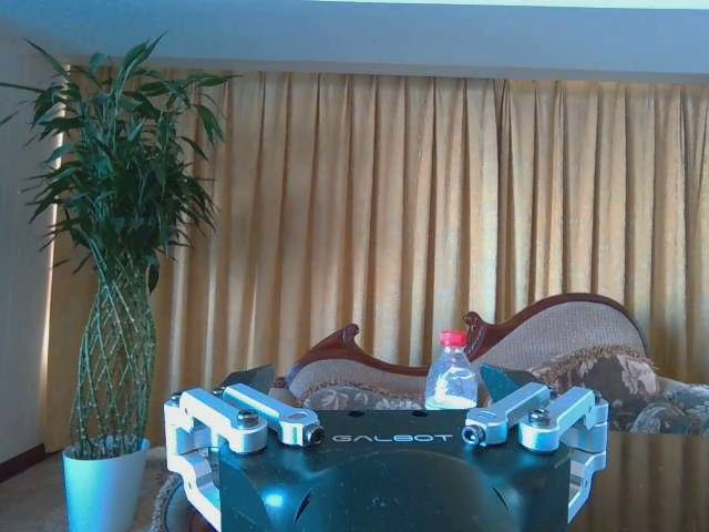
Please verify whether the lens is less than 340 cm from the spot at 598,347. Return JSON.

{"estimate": true}

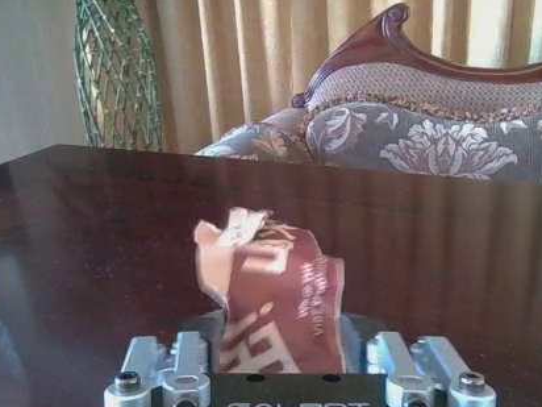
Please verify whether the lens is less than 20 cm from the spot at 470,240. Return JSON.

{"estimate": false}

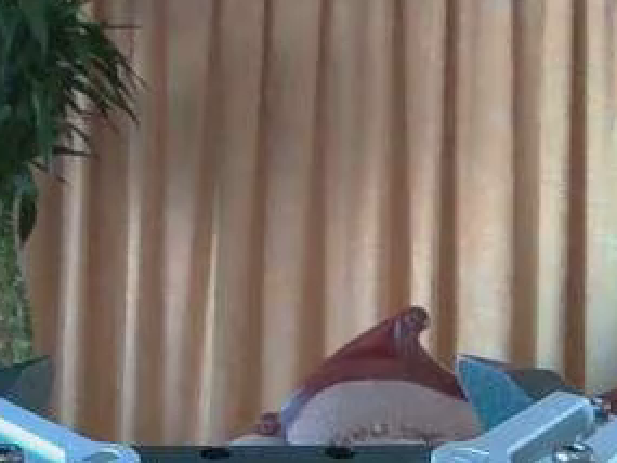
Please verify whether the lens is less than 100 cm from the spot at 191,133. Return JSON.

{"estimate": false}

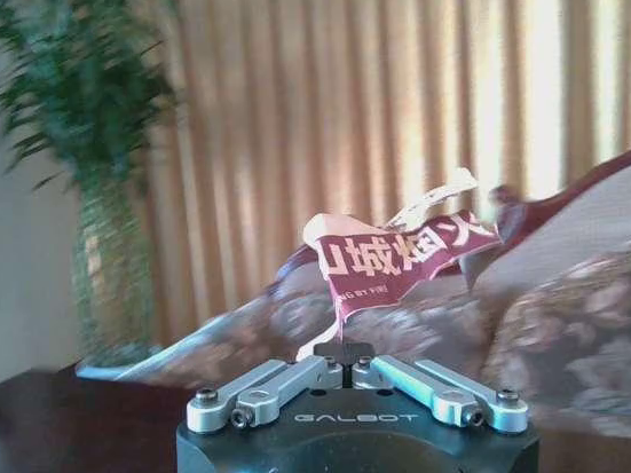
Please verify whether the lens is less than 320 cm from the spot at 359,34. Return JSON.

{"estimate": true}

